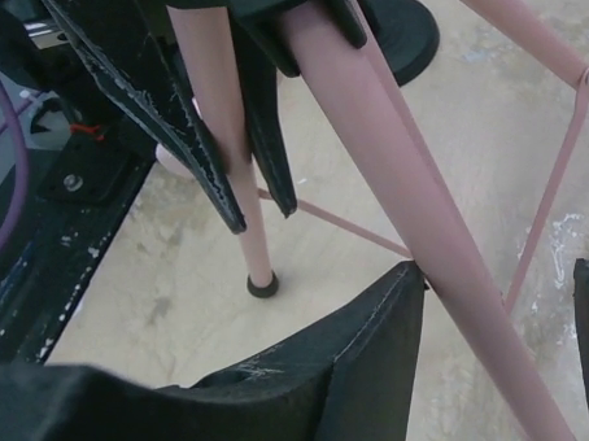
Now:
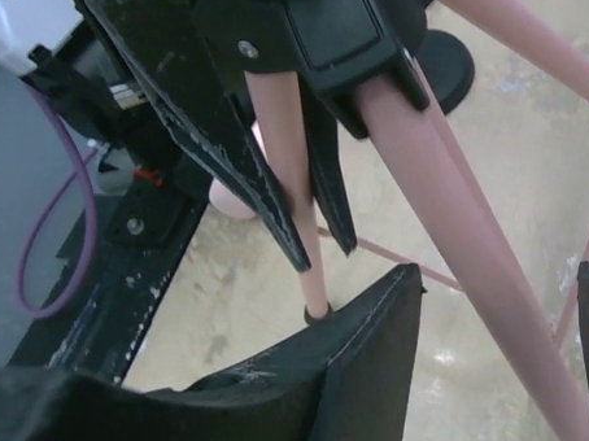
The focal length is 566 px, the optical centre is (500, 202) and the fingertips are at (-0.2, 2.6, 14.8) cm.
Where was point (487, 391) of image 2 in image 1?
[442, 356]
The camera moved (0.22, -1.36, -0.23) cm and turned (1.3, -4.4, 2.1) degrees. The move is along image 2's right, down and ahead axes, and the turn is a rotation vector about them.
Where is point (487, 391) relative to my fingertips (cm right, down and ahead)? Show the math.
Same point in image 1: (442, 356)
Lens distortion: small
Corrected for the turn = (442, 356) rotated by (-1.3, 4.4, -2.1) degrees = (491, 370)
Shift in y = 370 - 391 = -21 px
Pixels from centre = 370 - 202 = 168 px
Depth = (focal length * move down - pixels from centre * move ahead) / shift = (566 * (-1.36) - 168 * (-0.23)) / (-21) = (-769.76 - (-38.64)) / (-21) = -731.12 / (-21) = 34.8 cm
Right of the camera = (x - centre x) * depth / focal length = (487 - 500) * 34.8 / 566 = -0.8 cm
Down from the camera = (y - centre y) * depth / focal length = (391 - 202) * 34.8 / 566 = 11.6 cm
Offset = (right, down, depth) - fingertips = (-0.8, 11.6, 34.8) - (-0.2, 2.6, 14.8) = (-0.6, 9.0, 20.0) cm
Between the fingers? no
